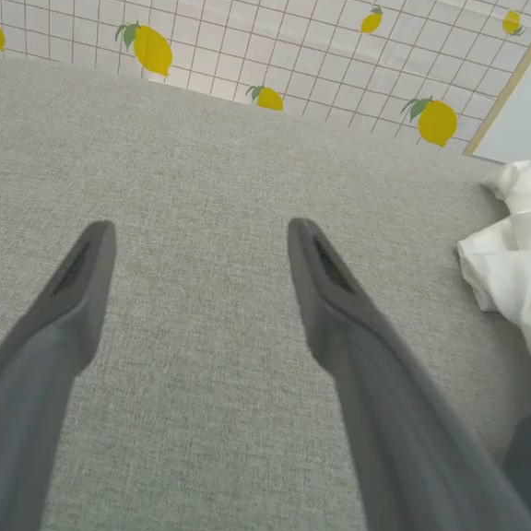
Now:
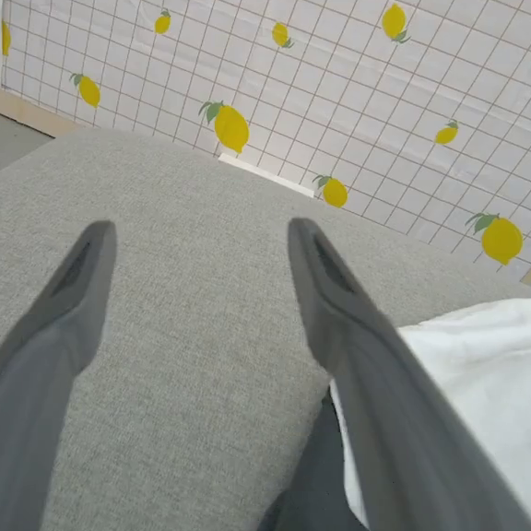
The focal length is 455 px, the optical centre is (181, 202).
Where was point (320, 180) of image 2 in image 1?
[253, 91]
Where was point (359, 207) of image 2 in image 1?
[295, 113]
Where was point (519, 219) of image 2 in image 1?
[451, 99]
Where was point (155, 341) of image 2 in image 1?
[48, 277]
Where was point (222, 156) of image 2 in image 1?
[149, 82]
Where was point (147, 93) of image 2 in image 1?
[55, 26]
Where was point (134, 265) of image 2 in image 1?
[22, 199]
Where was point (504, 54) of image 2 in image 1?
out of view
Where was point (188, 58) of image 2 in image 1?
out of view
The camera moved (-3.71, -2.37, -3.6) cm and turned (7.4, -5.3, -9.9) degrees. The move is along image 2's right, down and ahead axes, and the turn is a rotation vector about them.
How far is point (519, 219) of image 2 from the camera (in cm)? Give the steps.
Same point in image 1: (451, 99)
Lens distortion: too large to triangulate
Depth ≈ 87.7 cm
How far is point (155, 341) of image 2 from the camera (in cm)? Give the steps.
Same point in image 1: (48, 277)
Lens distortion: small
With the camera's turn undone = (48, 277) rotated by (-7.4, 5.3, 9.9) degrees = (74, 315)
Disparity in x = 74 - 155 = -81 px
Pixels from centre = 74 - 181 = -107 px
Depth = (focal length × move right - pixels from centre × move ahead) / disparity = (455 × (-3.71) - (-107) × (-3.6)) / (-81) = (-1688.05 - 385.2) / (-81) = -2073.25 / (-81) = 25.6 cm
